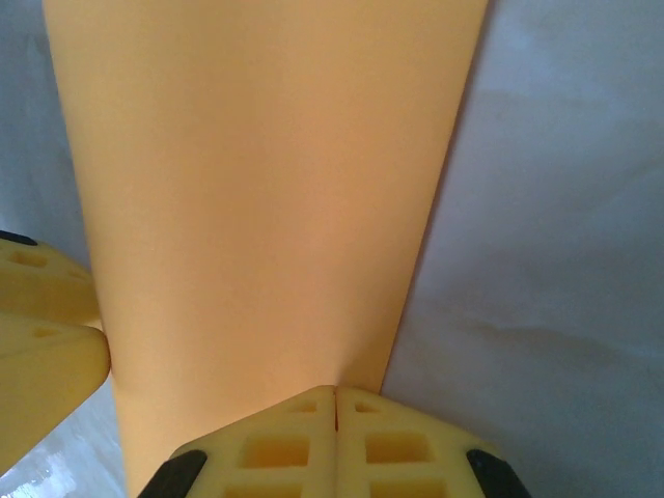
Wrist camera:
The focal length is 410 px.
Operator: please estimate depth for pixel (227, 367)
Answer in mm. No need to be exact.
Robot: 110
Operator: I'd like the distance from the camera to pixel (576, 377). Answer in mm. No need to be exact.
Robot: 67
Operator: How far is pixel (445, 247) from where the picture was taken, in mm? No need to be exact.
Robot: 74
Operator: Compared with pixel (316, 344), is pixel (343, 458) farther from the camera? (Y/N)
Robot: N
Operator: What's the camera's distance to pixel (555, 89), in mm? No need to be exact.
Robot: 60
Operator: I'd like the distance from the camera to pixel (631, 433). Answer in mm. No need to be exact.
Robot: 64
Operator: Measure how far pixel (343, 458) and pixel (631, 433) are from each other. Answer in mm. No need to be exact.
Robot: 46
